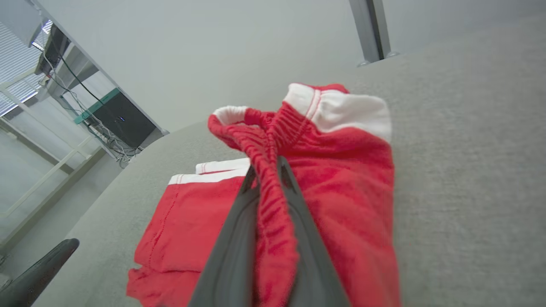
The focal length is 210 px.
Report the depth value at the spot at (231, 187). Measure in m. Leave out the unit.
0.209
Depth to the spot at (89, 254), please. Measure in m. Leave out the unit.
0.285
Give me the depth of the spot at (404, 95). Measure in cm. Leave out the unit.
20.3
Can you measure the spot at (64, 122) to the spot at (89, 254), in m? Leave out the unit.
2.576
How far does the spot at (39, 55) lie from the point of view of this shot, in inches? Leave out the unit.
40.6
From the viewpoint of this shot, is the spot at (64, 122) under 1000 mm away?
no
